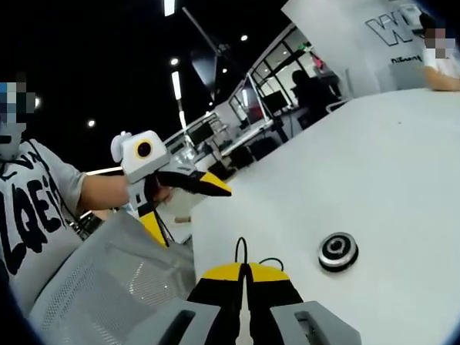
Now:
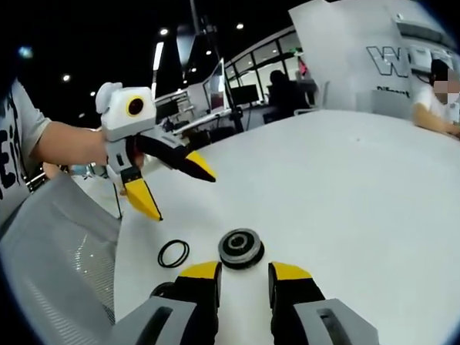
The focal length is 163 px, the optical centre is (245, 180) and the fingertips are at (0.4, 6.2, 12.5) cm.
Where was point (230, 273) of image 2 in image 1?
[329, 277]
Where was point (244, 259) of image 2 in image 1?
[345, 261]
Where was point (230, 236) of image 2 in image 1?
[328, 240]
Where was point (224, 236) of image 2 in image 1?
[322, 242]
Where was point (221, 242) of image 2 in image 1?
[320, 248]
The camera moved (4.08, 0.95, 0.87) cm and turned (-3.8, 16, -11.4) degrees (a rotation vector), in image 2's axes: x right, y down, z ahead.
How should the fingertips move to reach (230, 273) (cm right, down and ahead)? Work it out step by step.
Same point in image 1: (329, 277)
Lens distortion: too large to triangulate
Depth by eye ~ 13.6 cm
Right of the camera ~ -1.5 cm
Down from the camera ~ 8.9 cm
Offset = (right, down, depth) - fingertips = (-1.5, 8.9, 13.6) - (0.4, 6.2, 12.5) = (-1.9, 2.7, 1.1) cm
Between the fingers? no
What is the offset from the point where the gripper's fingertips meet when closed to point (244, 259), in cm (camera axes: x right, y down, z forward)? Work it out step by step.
Same point in image 1: (345, 261)
Lens distortion: too large to triangulate
Depth by eye ~ 13.2 cm
Right of the camera ~ -0.1 cm
Down from the camera ~ 7.0 cm
Offset = (right, down, depth) - fingertips = (-0.1, 7.0, 13.2) - (0.4, 6.2, 12.5) = (-0.5, 0.8, 0.7) cm
Between the fingers? maybe
